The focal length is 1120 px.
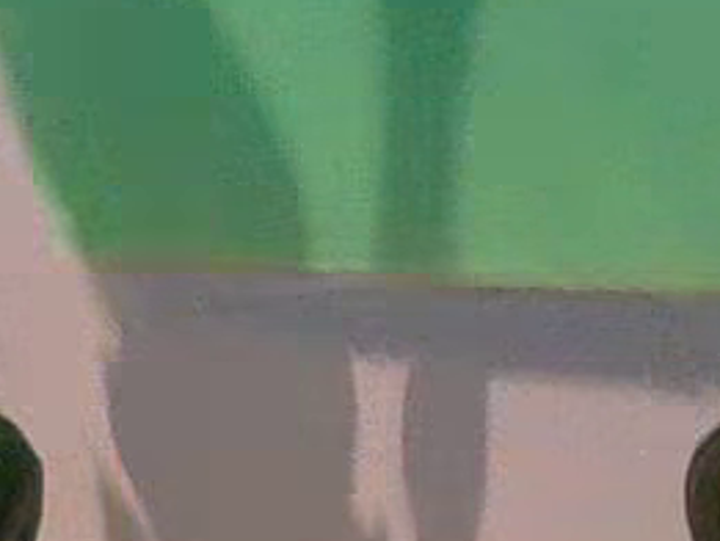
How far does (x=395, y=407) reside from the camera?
0.307 meters

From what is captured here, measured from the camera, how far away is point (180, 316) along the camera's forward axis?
30.2 centimetres

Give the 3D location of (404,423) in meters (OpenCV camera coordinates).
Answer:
(0.012, 0.043, 0.310)

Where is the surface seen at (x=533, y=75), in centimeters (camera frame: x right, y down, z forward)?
(3.4, -3.7, 22.5)

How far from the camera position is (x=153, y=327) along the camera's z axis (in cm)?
30.9

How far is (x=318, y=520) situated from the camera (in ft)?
1.143

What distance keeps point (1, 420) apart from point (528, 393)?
0.207 metres

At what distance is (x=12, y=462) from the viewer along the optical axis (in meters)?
0.090

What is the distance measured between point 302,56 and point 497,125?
43mm

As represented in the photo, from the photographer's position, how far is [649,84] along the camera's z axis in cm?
22.0

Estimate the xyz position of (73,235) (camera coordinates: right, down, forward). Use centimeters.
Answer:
(-7.6, -0.9, 29.4)

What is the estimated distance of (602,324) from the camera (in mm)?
268

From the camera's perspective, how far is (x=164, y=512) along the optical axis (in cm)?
36.3

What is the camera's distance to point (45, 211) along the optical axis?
0.962 feet
